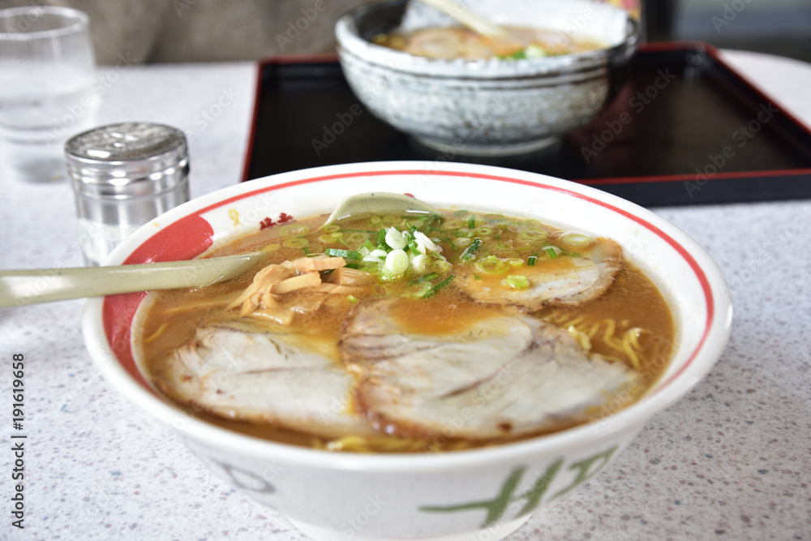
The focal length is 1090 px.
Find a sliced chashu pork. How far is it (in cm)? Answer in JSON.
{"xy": [473, 375], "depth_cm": 32.5}
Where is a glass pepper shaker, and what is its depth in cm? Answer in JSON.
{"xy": [125, 181], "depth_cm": 44.8}
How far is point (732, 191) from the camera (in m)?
0.530
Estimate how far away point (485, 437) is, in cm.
30.7
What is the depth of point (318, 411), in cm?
31.7
